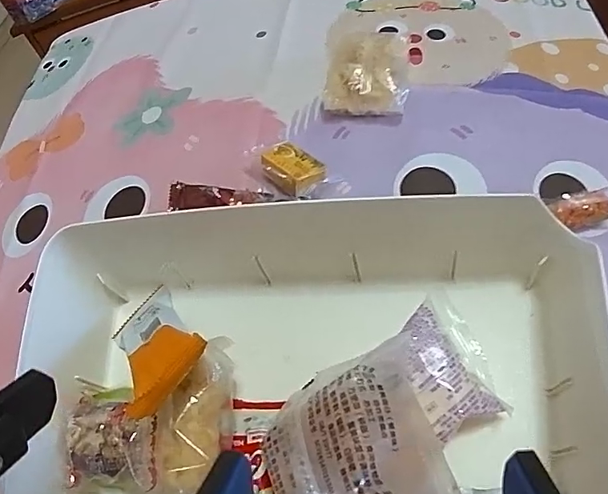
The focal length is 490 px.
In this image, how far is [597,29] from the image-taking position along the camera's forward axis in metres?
0.400

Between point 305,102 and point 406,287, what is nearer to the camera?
point 406,287

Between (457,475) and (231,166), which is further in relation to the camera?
(231,166)

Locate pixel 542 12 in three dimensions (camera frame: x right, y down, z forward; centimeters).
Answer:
(23.0, -25.4, 42.2)

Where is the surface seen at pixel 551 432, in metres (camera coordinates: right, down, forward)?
(0.141, 0.104, 0.240)

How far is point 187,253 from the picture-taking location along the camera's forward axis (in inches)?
11.50

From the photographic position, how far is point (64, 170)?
1.443 ft

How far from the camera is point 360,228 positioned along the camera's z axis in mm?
268

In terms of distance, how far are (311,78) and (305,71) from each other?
0.039ft

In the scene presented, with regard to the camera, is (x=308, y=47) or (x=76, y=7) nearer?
(x=308, y=47)

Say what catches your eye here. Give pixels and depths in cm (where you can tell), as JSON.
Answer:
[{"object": "white tray", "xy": [583, 340], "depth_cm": 21.2}, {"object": "orange packet", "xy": [591, 208], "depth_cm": 29.0}, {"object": "dark red bar", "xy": [215, 196]}, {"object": "clear white packet", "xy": [375, 460]}, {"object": "yellow packet", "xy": [295, 164], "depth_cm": 34.8}]

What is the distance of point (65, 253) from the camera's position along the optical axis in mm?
287

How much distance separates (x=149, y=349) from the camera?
0.827 ft

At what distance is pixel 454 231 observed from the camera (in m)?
0.260

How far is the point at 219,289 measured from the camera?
0.321 meters

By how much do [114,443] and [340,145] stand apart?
0.865 feet

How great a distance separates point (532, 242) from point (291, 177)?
0.167 m

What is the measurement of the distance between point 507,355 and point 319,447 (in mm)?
138
